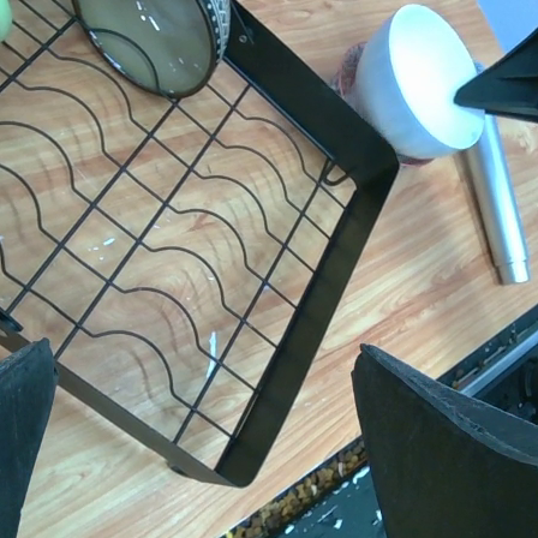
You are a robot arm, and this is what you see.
Q: If the dish rack at 130,225 were pushed sideways toward the image's middle, would it go right or left?
A: right
Q: Suppose a half-photo thumbnail must exclude the part of the dish rack at 130,225. Which half, right or left, should it show?
A: right
